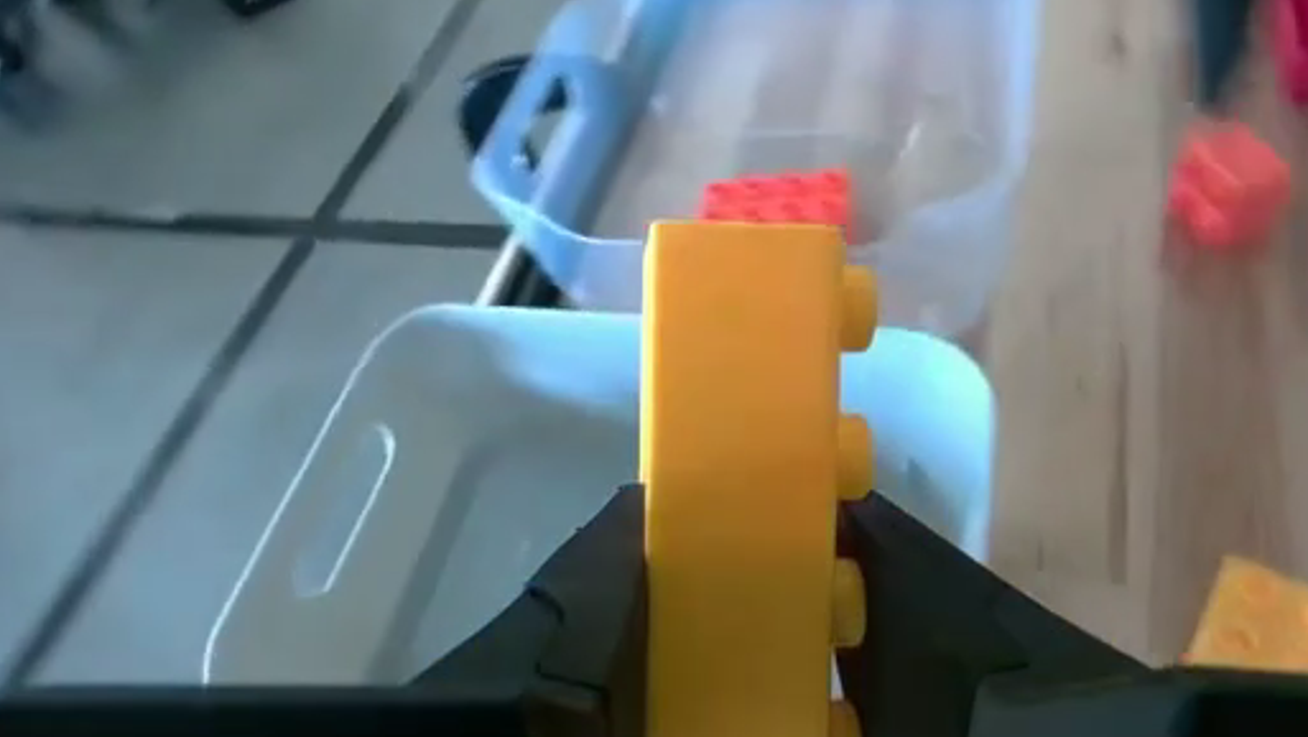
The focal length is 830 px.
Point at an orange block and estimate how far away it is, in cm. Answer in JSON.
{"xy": [1232, 174], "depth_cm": 28.3}
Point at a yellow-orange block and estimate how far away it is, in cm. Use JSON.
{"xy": [1278, 623], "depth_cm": 21.1}
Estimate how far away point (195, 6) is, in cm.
288.7
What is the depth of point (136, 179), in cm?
227.5
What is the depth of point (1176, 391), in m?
0.28
